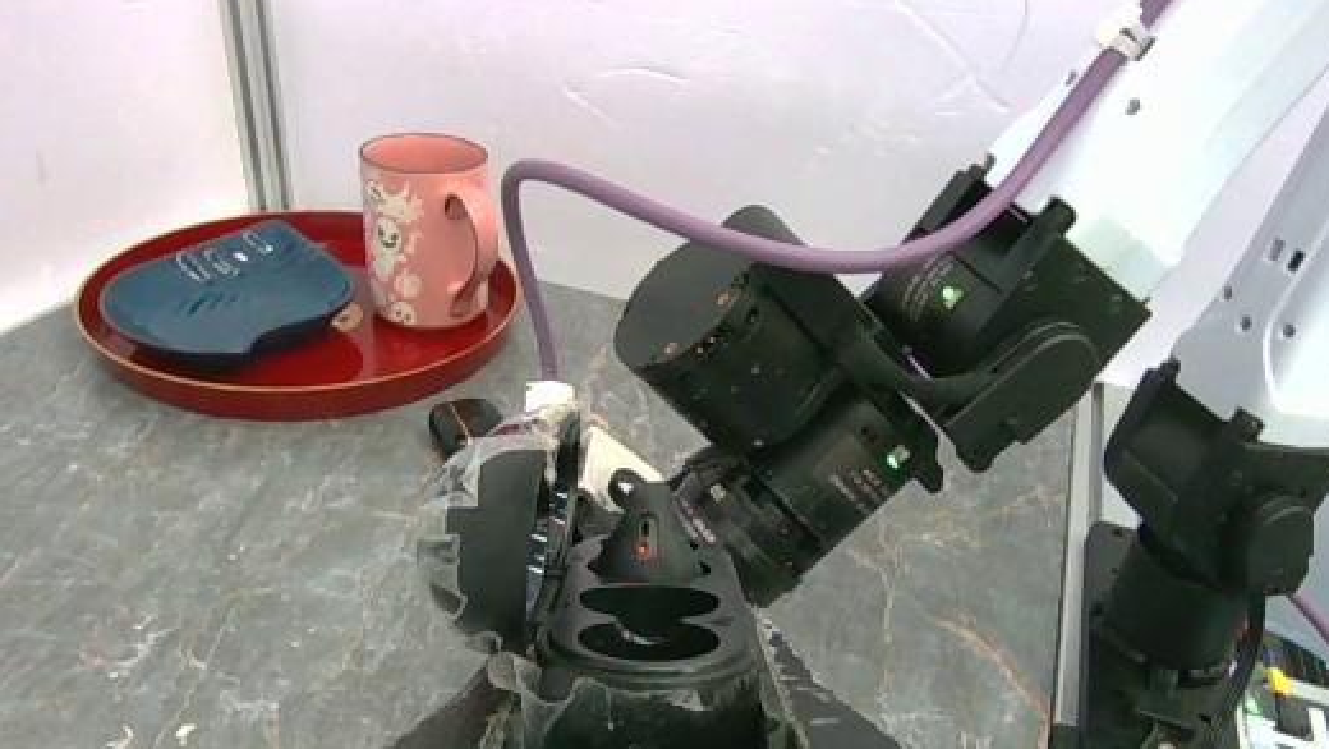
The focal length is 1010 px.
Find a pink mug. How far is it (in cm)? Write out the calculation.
Pixel: (430, 213)
Edges: (423, 133), (439, 329)
Size in the image = √((439 - 423)² + (329 - 133)²) = 197 px
Actual size ≈ 14.2 cm
Depth = focal length · actual size / size in the image = 1010 · 14.2 / 197 = 72.8 cm
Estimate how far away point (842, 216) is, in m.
0.757
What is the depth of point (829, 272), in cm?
31.3
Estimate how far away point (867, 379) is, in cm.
33.7
